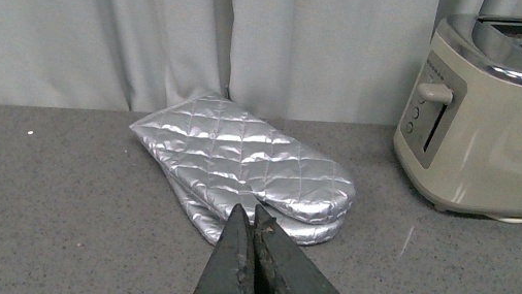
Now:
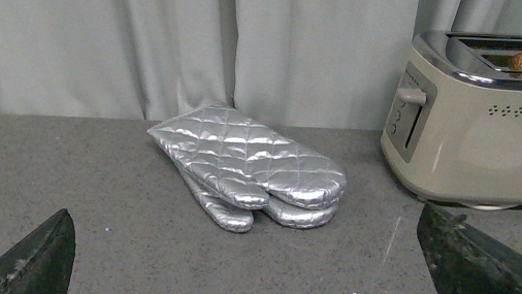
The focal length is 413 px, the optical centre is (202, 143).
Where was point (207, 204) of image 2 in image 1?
[195, 216]
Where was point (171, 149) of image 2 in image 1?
[156, 148]
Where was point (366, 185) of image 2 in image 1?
[377, 191]
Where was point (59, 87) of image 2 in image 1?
[33, 74]
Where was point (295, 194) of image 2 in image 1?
[296, 206]
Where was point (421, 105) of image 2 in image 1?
[446, 104]
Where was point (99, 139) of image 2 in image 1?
[77, 134]
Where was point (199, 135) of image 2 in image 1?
[188, 132]
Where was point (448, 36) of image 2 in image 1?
[479, 21]
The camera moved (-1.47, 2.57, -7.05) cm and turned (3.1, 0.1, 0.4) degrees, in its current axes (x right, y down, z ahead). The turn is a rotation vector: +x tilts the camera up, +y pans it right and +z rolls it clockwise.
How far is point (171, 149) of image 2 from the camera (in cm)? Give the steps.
In image 1: (156, 148)
Lens distortion: small
With the camera's turn undone = (156, 148) rotated by (-3.1, -0.1, -0.4) degrees = (155, 171)
Disparity in y = 171 − 149 = 22 px
Pixels from centre = 171 − 143 = 28 px
Depth = (focal length × move down − pixels from centre × move ahead) / disparity = (413 × 2.57 − 28 × (-7.05)) / 22 = (1061.41 − (-197.4)) / 22 = 1258.81 / 22 = 57.2 cm
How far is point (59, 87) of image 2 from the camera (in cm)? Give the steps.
In image 1: (33, 74)
Lens distortion: small
With the camera's turn undone = (33, 74) rotated by (-3.1, -0.1, -0.4) degrees = (33, 98)
Disparity in x = 33 − 59 = -26 px
Pixels from centre = 33 − 202 = -169 px
Depth = (focal length × move right − pixels from centre × move ahead) / disparity = (413 × (-1.47) − (-169) × (-7.05)) / (-26) = (-607.11 − 1191.45) / (-26) = -1798.56 / (-26) = 69.2 cm
